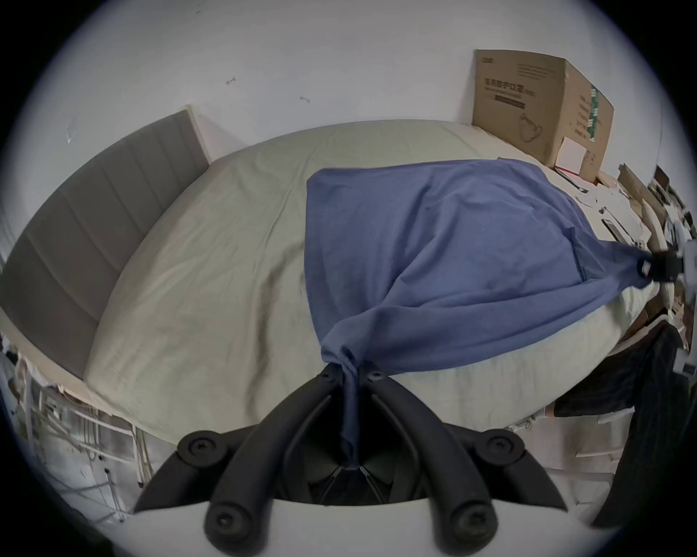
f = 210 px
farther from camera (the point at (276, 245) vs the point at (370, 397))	point at (276, 245)
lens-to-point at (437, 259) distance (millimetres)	224
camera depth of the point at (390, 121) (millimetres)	794
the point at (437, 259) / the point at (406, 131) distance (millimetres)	695
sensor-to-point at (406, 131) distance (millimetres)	641
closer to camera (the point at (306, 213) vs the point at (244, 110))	point at (306, 213)
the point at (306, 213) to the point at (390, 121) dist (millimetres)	842
